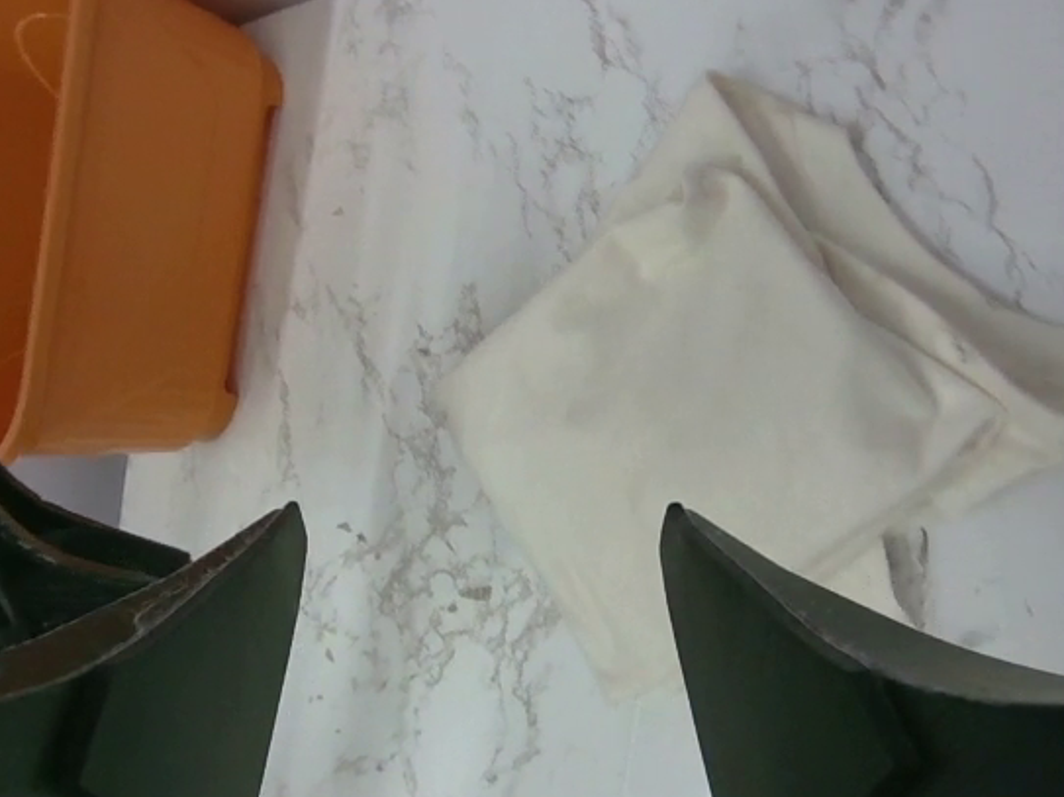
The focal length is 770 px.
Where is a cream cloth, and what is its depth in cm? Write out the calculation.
Location: (757, 355)
Edges: (578, 634), (917, 241)
Size in the image = sqrt((917 - 578)^2 + (634 - 241)^2) = 519 px
Real size ≈ 23.9 cm
Depth = focal length * real size / size in the image = 770 * 23.9 / 519 = 35.5 cm
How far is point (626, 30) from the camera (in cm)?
40.8
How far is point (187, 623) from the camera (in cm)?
9.3
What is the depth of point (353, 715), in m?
0.52
